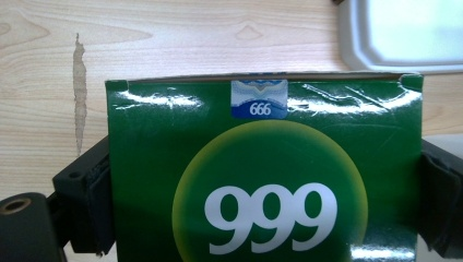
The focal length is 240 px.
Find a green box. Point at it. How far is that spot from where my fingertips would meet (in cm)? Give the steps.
Where the fingertips would meet: at (251, 146), depth ≈ 11.4 cm
Green box: at (271, 177), depth ≈ 6.6 cm
Ahead = object depth - fingertip depth = 6.6 - 11.4 = -4.8 cm
Right of the fingertips ≈ 0.2 cm
Down from the fingertips ≈ 0.5 cm
Distance = √(ahead² + right² + down²) = √((-4.8)² + 0.2² + 0.5²) = 4.8 cm
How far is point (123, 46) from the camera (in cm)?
17.6
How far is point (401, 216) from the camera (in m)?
0.07
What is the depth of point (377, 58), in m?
0.17
